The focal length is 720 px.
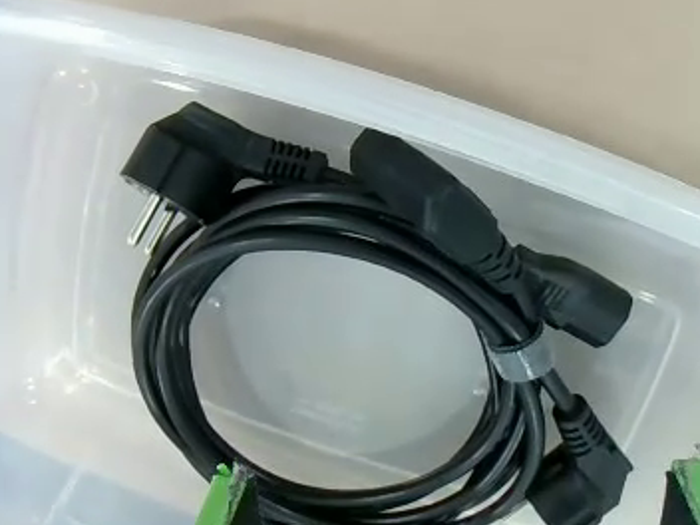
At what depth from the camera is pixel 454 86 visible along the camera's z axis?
0.25 meters

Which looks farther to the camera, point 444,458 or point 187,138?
point 444,458

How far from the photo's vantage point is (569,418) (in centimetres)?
22.9

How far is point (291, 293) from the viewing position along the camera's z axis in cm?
28.1

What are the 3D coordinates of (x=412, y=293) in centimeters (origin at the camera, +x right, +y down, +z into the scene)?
(2.3, 1.2, 27.1)

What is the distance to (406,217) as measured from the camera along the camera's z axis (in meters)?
0.20

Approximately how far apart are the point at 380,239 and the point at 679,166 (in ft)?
0.39

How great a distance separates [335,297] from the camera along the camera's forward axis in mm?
278

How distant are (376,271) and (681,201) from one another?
13.7 centimetres

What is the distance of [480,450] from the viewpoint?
248mm

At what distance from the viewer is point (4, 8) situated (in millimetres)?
168

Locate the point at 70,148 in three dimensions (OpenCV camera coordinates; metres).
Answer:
(-0.116, -0.047, 0.280)

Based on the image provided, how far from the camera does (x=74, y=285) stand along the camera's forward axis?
11.90 inches

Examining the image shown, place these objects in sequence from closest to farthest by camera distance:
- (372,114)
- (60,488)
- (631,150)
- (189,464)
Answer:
(372,114) → (631,150) → (60,488) → (189,464)

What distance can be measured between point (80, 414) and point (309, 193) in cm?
17.6

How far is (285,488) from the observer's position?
28.7cm

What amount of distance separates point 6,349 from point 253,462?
12.3 centimetres

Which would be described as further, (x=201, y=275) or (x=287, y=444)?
(x=287, y=444)

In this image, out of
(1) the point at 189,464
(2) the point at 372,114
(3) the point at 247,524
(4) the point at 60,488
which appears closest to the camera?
(3) the point at 247,524

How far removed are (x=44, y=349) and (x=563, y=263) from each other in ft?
0.75

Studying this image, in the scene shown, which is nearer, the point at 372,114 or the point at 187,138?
the point at 372,114

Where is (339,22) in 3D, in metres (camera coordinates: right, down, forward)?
(-0.006, -0.088, 0.256)

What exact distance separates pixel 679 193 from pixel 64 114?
0.758ft
